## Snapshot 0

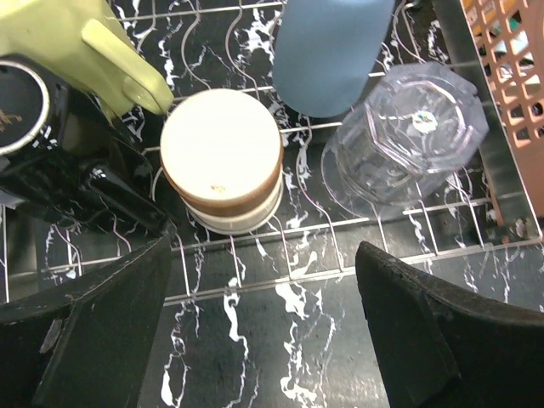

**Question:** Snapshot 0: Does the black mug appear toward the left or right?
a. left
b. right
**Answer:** a. left

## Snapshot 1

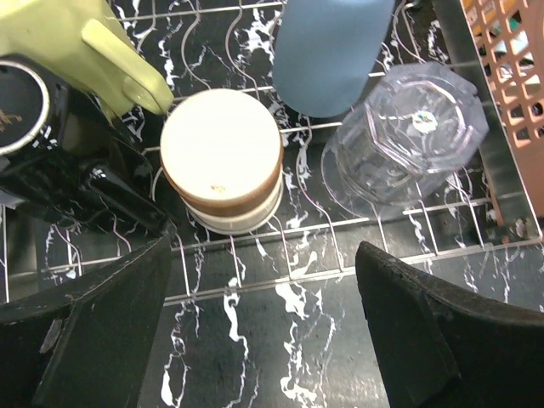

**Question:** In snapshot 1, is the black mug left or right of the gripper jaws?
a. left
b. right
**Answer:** a. left

